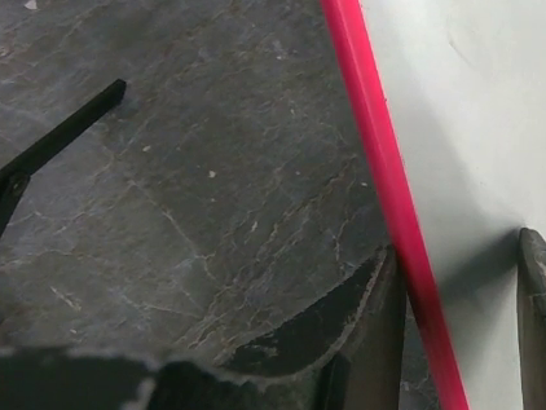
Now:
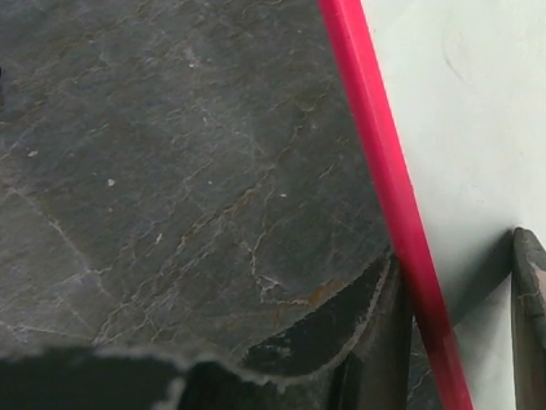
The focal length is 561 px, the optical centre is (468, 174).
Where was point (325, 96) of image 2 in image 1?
hidden
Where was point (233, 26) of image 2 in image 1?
[317, 15]
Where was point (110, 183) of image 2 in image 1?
[211, 174]
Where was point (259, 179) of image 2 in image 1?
[342, 168]
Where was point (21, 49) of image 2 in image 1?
[132, 49]
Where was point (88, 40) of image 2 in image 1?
[188, 37]
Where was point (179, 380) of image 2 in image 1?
on the gripper
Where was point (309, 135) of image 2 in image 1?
hidden
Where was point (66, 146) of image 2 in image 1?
[173, 141]
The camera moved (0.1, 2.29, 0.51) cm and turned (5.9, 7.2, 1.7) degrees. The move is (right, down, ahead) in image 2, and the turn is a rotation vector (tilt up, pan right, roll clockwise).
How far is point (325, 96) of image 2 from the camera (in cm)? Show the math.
Match in image 1: hidden, so can't triangulate
Depth by eye ≈ 27.1 cm
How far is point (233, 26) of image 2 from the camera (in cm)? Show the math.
Match in image 1: (317, 15)
Lens distortion: small
Without the rotation = (317, 15) rotated by (-5.9, -7.2, -1.7) degrees = (239, 76)
Disparity in y = 76 - 26 = 50 px
Pixels from centre = 76 - 174 = -98 px
Depth = (focal length · move down - pixels from centre · move ahead) / disparity = (561 · 2.29 - (-98) · 0.51) / 50 = (1284.69 - (-49.98)) / 50 = 1334.67 / 50 = 26.7 cm
